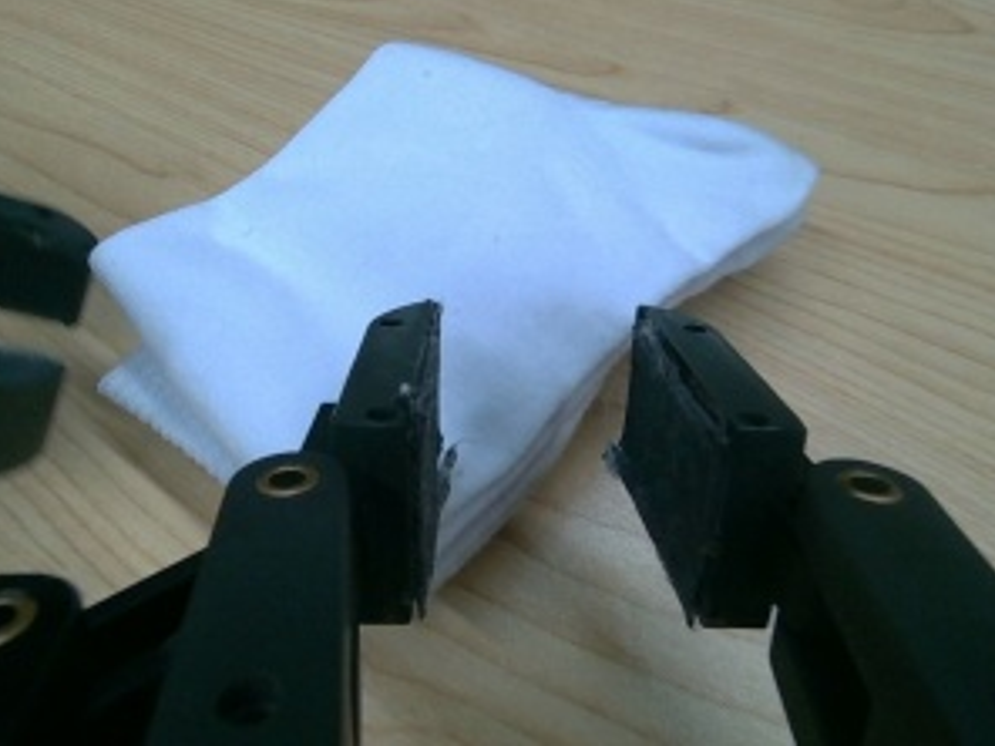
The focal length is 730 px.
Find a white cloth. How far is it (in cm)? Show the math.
Position in the image: (475, 189)
Edge pixels: (212, 473), (583, 98)
Apparent span = sqrt((583 - 212)^2 + (473 - 98)^2) = 528 px
Actual span ≈ 9.3 cm
Distance from the camera = focal length * actual span / apparent span = 730 * 9.3 / 528 = 12.9 cm
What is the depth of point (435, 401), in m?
0.090
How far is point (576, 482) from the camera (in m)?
0.139
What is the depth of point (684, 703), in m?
0.117
